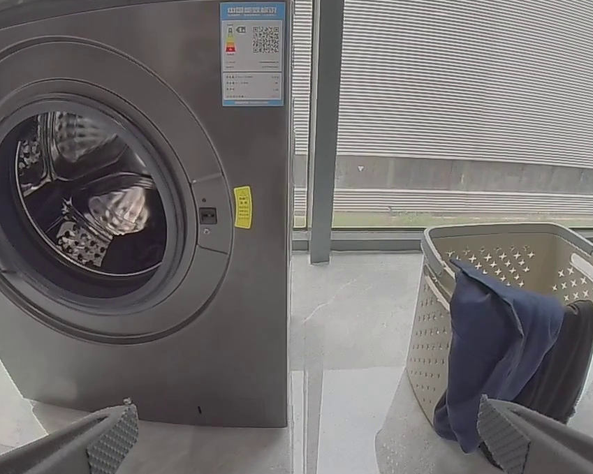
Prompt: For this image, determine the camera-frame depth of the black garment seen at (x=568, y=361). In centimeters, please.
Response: Somewhere near 50.5 cm.

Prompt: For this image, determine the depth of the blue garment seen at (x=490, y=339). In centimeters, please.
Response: Somewhere near 45.8 cm.

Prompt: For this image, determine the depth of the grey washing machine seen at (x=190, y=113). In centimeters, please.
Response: Somewhere near 38.4 cm.

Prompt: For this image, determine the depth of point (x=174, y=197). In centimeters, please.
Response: Somewhere near 43.2 cm.

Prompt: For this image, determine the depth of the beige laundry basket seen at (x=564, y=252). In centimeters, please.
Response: Somewhere near 69.6 cm.

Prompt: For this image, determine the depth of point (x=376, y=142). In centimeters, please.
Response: Somewhere near 120.4 cm.

